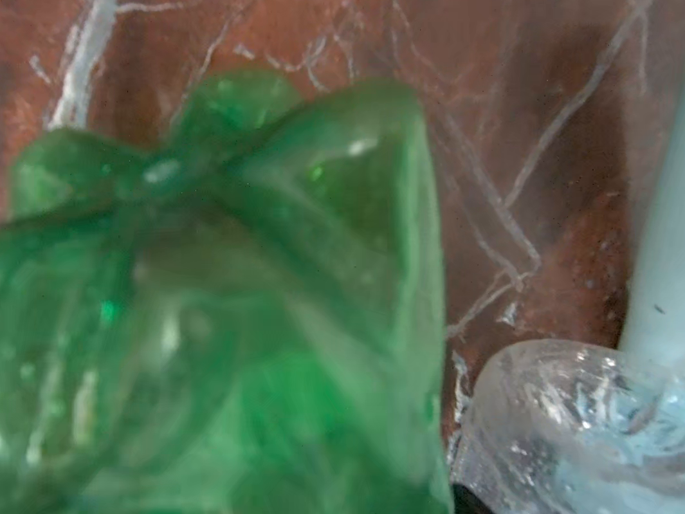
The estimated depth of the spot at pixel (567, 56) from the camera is 11 centimeters.
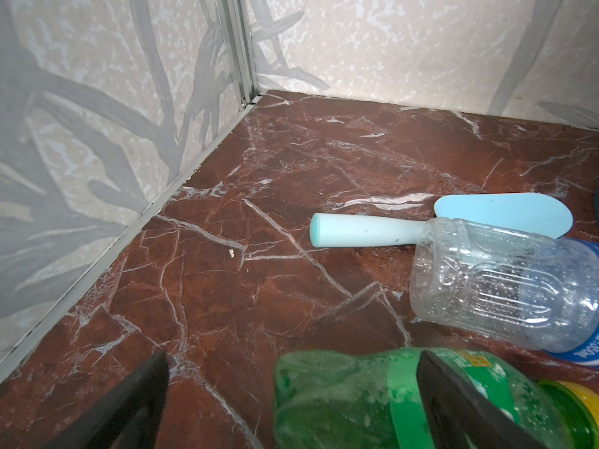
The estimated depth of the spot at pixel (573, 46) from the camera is 30 centimeters.
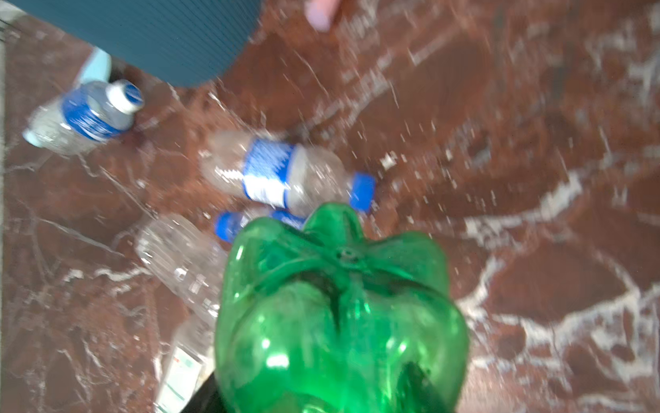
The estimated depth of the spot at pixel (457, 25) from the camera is 25 centimeters.
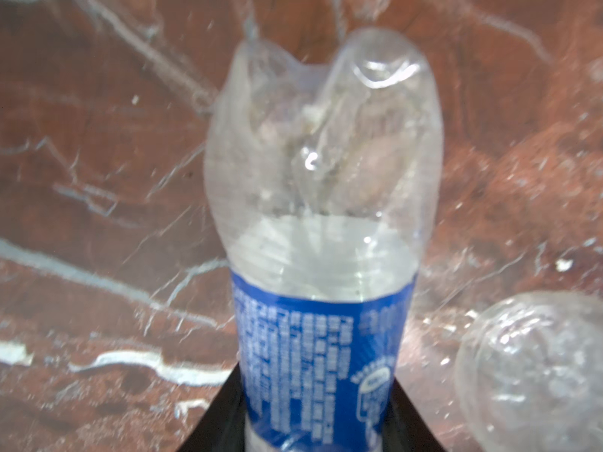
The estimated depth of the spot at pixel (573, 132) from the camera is 9 centimeters.
